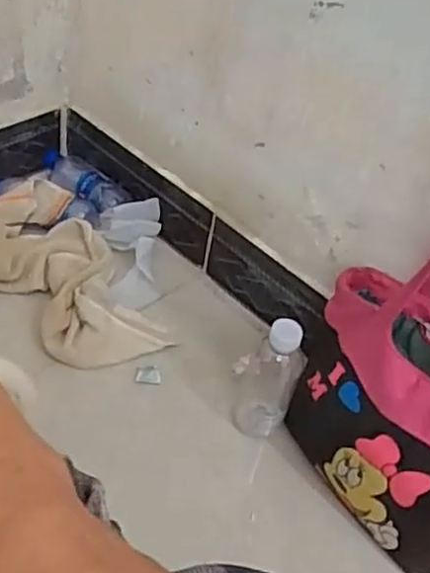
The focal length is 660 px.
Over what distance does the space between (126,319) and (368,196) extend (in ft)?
1.150

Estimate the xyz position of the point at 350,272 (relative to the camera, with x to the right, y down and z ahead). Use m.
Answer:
(0.144, -0.017, 0.724)

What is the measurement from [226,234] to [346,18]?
33.7 centimetres

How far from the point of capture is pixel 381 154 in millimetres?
675

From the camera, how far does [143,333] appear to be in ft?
2.835

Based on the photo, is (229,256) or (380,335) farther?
(229,256)

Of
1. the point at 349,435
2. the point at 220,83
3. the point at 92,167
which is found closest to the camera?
the point at 349,435

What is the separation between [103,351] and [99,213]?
22.9 cm

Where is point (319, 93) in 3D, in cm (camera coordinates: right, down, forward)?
(11.1, -20.8, 70.5)

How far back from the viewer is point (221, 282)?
94.4cm

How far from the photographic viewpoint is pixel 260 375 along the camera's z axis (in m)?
0.837

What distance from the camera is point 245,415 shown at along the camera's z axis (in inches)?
31.97

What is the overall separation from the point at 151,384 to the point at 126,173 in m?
0.338

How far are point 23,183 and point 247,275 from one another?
0.357 m

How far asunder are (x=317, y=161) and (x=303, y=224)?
91mm

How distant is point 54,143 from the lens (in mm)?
1045

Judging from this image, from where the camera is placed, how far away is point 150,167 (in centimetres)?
94.3

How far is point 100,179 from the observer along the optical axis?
100.1cm

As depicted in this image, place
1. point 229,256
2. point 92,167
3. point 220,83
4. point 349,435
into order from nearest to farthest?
point 349,435 → point 220,83 → point 229,256 → point 92,167

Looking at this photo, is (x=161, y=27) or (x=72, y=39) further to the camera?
(x=72, y=39)

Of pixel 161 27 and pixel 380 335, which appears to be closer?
pixel 380 335

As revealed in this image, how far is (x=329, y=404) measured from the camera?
0.725 meters

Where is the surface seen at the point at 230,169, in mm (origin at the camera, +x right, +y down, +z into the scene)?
(20, -153, 849)
